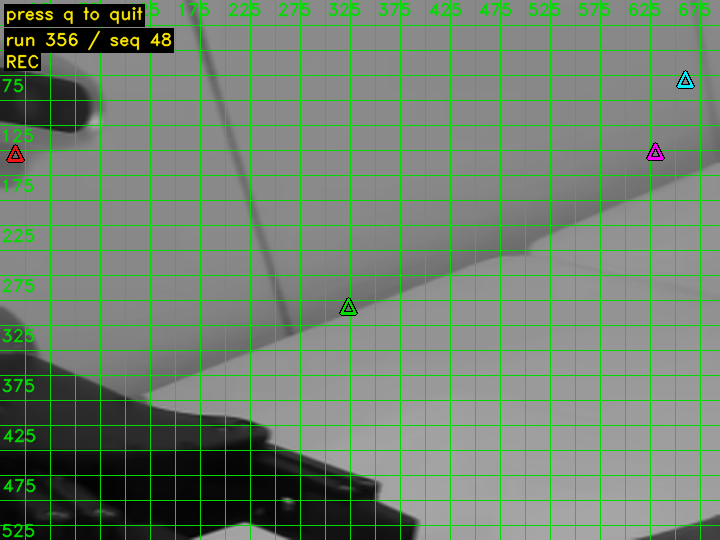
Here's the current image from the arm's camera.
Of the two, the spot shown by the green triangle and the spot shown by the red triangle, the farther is the spot shown by the green triangle.
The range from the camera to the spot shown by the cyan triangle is 104.6 centimeters.
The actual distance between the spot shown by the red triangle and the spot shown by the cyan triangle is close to 73.3 centimeters.
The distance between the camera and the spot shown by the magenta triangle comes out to 105.2 centimeters.
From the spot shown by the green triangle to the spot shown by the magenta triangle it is 28.9 centimeters.
